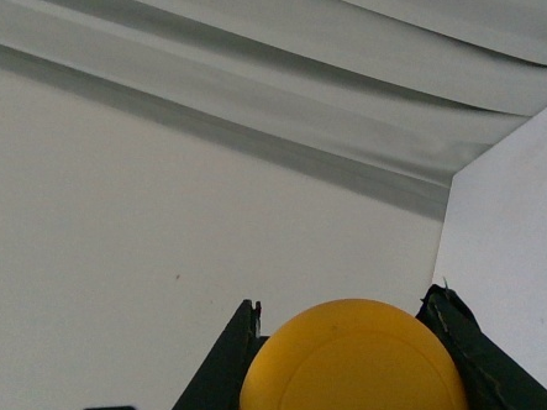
Tell me: pixel (146, 101) or pixel (540, 346), which is nearer the camera? Tell me briefly.
=> Between pixel (540, 346) and pixel (146, 101), the nearer to the camera turns out to be pixel (540, 346).
Estimate depth: pixel (362, 59). Tell me briefly.
=> Measured from the camera, pixel (362, 59) is 23.5 inches away.
Which of pixel (414, 112) or pixel (419, 290) is the shorter distance from the camera? Tell me briefly.
=> Weighing pixel (414, 112) against pixel (419, 290) for camera distance, the nearer is pixel (414, 112).
How far into the scene is pixel (158, 63), counting from the camera? Tell me briefly.
=> From the viewpoint of this photo, pixel (158, 63) is 28.3 inches away.
